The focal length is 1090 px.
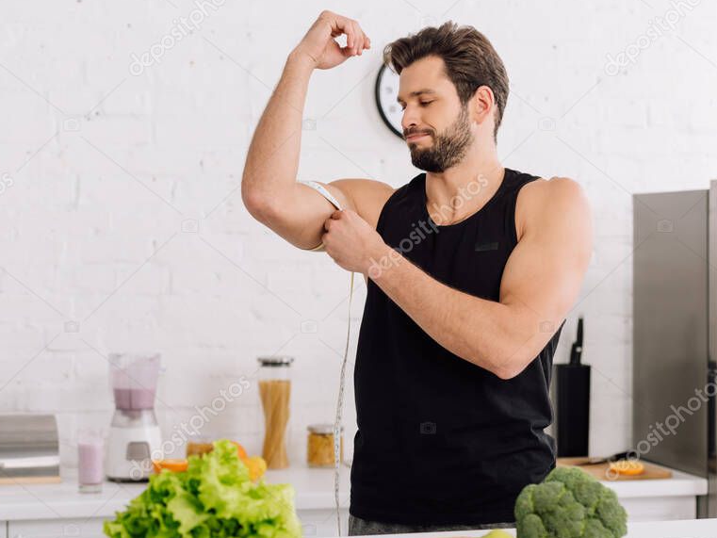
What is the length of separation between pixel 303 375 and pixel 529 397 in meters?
1.37

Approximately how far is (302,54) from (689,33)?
6.27 feet

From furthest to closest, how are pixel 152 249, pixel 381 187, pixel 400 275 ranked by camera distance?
pixel 152 249 → pixel 381 187 → pixel 400 275

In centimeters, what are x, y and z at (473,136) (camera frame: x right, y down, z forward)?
(23, -27, 218)

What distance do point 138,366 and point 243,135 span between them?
745mm

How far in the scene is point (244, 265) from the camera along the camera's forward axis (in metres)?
3.22

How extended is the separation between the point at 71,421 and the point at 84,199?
2.06 feet

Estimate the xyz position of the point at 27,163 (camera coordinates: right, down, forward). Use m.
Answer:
(-0.92, -0.29, 3.07)

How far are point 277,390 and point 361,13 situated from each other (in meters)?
1.16

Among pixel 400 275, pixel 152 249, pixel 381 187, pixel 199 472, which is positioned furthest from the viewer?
pixel 152 249

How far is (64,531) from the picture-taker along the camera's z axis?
2642 millimetres

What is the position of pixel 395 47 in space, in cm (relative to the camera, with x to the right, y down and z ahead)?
(8, -45, 224)

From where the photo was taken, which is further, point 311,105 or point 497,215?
point 311,105

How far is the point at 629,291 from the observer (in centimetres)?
355

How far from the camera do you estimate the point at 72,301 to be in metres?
3.09

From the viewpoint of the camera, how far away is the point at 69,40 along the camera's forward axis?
10.2 feet

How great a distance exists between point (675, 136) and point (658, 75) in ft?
0.67

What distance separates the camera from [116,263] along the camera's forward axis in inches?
123

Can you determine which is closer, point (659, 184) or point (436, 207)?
point (436, 207)

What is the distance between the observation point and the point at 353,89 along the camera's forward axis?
3.30 metres

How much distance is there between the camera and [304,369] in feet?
10.7

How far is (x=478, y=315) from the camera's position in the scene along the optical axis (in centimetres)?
185
